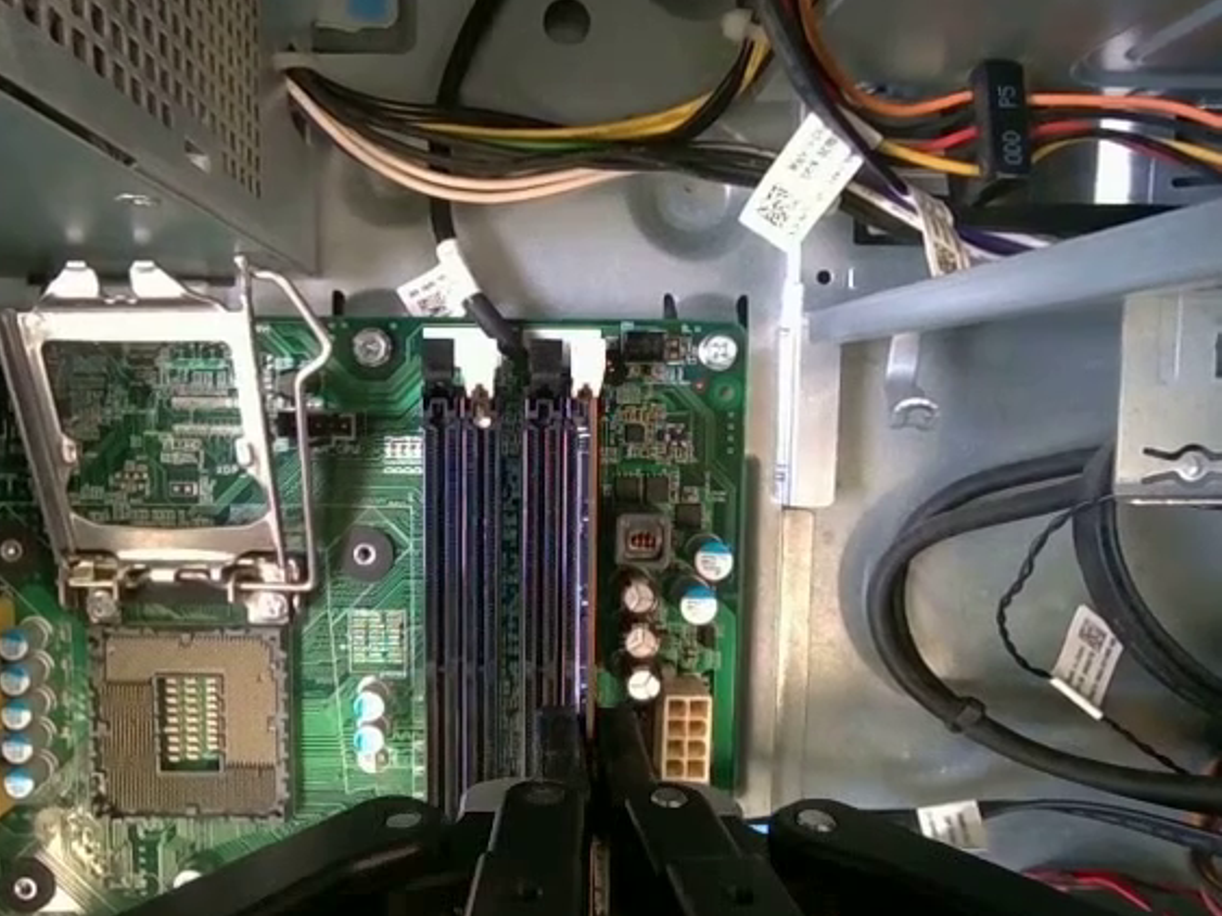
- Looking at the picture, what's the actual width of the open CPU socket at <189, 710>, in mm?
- About 40 mm, judging by the image.
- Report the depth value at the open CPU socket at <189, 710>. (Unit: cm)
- It's about 18.4 cm away.
